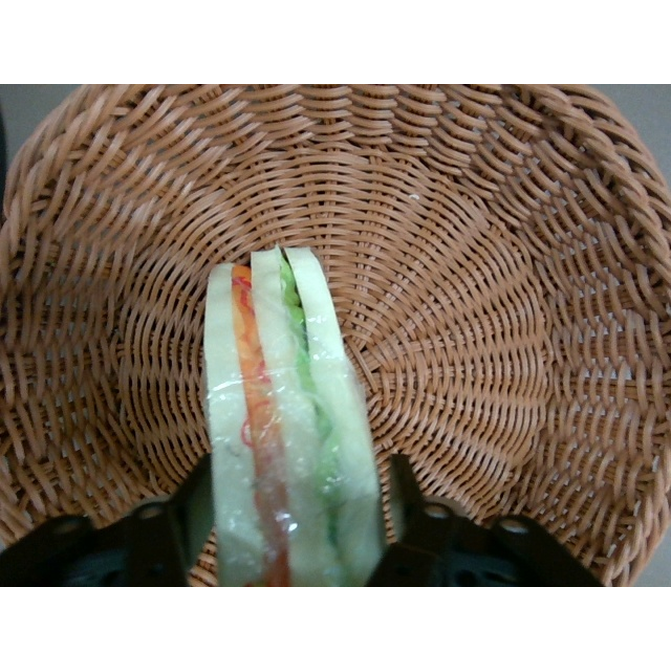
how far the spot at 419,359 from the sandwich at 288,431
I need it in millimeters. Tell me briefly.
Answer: Around 90 millimeters.
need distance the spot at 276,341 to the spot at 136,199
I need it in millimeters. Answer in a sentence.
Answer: I get 94 millimeters.
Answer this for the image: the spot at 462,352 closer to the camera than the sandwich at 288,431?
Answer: No.
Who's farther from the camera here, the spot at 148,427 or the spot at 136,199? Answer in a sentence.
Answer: The spot at 148,427 lies farther out.
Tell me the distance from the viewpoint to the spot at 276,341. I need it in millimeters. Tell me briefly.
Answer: 144 millimeters.
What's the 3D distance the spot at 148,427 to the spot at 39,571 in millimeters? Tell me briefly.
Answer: Around 115 millimeters, point to point.
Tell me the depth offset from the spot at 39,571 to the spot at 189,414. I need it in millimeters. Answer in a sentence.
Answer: The spot at 189,414 is farther by 109 millimeters.
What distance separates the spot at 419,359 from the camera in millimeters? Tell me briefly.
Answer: About 196 millimeters.
